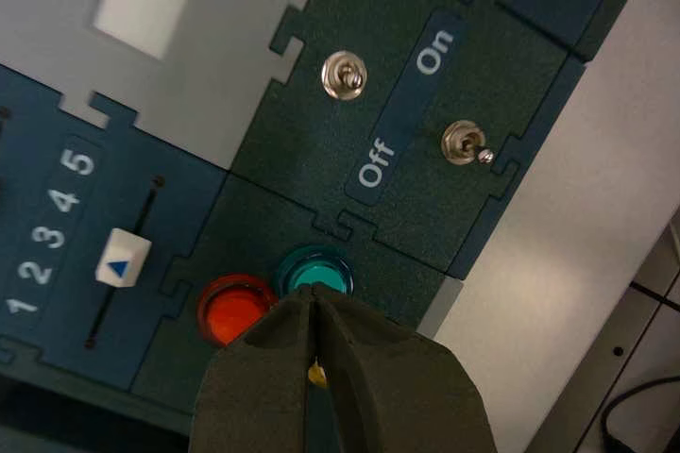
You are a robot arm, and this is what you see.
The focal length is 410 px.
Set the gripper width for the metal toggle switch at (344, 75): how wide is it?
Probably around 1.7 cm.

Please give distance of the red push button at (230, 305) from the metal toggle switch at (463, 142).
~10.9 cm

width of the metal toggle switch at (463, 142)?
That'd be about 1.8 cm.

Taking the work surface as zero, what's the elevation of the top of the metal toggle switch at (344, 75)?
It reaches 8.5 cm.

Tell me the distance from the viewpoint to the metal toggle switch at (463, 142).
It's 15.7 cm away.

